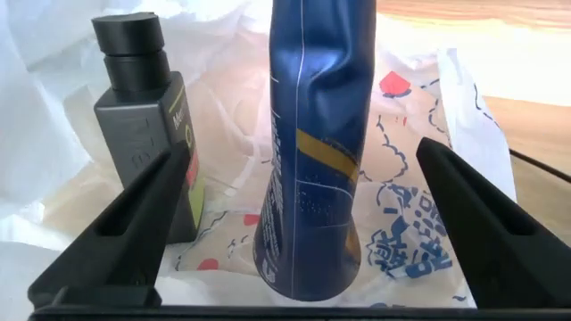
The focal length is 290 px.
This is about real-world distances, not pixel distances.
The direct distance between the spot at pixel 344,244 and the spot at pixel 433,238 works out to 113 mm.
The distance from the camera to the spot at pixel 400,64 is 229 mm.
Along the camera's viewing axis, the spot at pixel 279,226 is 104 mm out.
The depth of the spot at pixel 358,78 is 81 mm.
